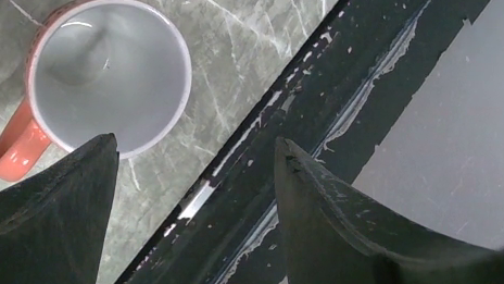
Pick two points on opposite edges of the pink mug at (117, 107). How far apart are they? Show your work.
Actual span ≈ 6.6 cm
Endpoints: (25, 73), (171, 127)
Apparent span = √((171 − 25)² + (127 − 73)²) = 156 px
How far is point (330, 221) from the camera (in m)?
0.081
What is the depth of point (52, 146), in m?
0.271
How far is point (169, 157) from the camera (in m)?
0.313
